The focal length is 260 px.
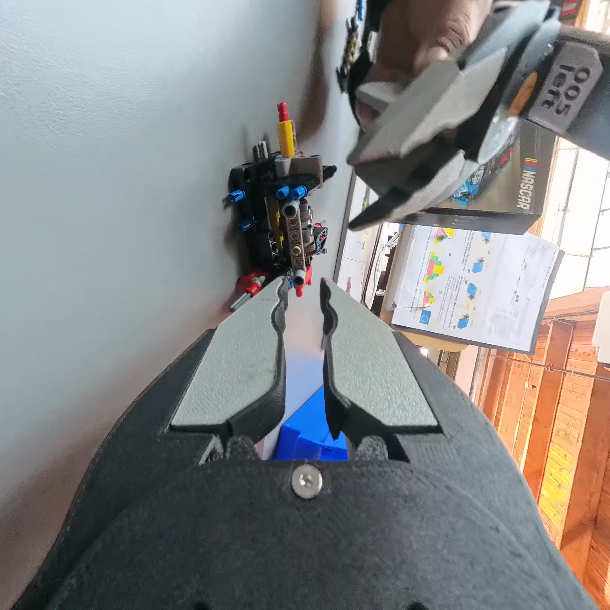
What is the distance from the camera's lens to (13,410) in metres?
0.075

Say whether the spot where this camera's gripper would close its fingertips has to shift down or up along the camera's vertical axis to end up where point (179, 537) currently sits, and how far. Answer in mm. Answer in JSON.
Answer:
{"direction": "down", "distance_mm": 53}

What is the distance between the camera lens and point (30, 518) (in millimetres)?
84

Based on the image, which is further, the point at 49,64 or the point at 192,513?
the point at 49,64

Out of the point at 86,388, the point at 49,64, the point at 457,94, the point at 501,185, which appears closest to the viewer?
the point at 49,64

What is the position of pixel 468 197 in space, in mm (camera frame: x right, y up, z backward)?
(284, 186, -445)

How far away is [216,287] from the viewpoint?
0.142 meters

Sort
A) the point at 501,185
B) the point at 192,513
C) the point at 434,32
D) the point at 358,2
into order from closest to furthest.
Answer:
1. the point at 192,513
2. the point at 434,32
3. the point at 358,2
4. the point at 501,185

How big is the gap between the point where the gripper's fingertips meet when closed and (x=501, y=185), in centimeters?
47.3

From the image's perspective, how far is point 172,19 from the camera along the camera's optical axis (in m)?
0.092

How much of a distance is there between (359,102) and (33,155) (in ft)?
0.680

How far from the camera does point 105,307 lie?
0.092m

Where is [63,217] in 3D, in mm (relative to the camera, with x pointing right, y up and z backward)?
(-72, 26, -76)

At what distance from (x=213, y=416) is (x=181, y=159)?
0.102m

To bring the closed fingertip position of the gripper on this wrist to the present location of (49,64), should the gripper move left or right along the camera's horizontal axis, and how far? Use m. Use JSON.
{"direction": "left", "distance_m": 0.066}

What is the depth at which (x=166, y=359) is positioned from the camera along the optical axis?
121 millimetres

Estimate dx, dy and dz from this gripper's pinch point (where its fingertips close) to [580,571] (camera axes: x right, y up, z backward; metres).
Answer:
(3.559, -3.450, -3.148)

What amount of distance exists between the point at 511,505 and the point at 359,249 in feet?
1.342

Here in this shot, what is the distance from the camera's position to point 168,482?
0.049m

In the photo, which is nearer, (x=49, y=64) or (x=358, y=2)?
(x=49, y=64)

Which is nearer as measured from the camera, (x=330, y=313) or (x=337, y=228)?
(x=330, y=313)

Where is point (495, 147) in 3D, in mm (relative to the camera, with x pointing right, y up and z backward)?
(142, 117, -191)

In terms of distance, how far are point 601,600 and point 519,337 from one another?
496.5 centimetres

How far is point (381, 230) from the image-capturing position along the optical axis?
63.3 centimetres

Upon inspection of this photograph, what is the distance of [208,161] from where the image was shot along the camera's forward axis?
0.392ft

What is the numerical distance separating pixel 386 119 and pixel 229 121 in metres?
0.076

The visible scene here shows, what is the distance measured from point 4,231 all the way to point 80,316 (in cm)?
3.0
